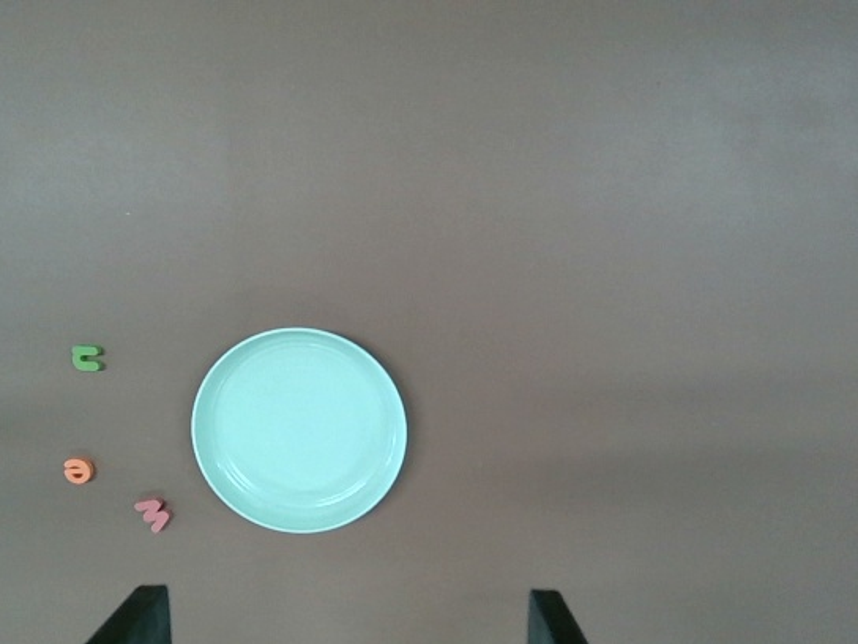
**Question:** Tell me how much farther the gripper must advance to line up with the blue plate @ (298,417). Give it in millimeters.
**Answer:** 421 mm

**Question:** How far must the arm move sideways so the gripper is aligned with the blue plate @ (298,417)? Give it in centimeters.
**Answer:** left: 7.7 cm

